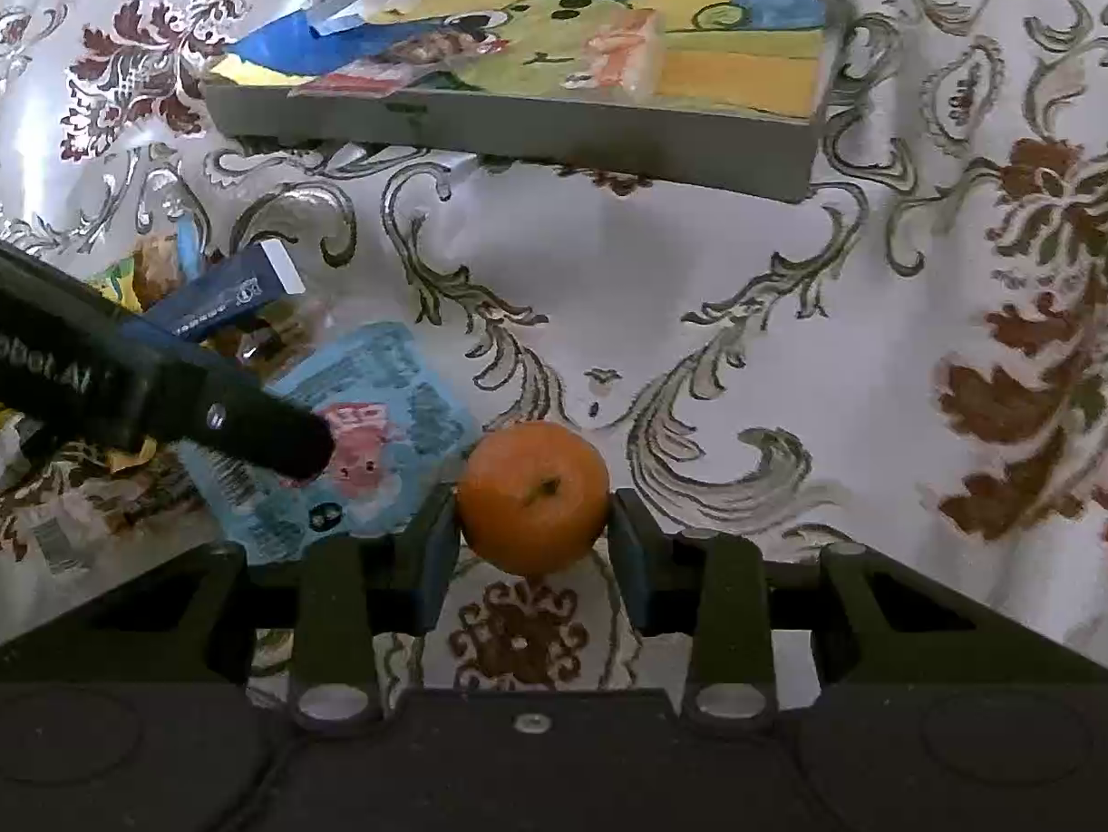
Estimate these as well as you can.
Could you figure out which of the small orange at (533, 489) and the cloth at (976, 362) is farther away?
Probably the cloth.
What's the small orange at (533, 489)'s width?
Something like 3.0 cm.
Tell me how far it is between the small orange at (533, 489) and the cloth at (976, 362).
My estimate is 14.8 cm.
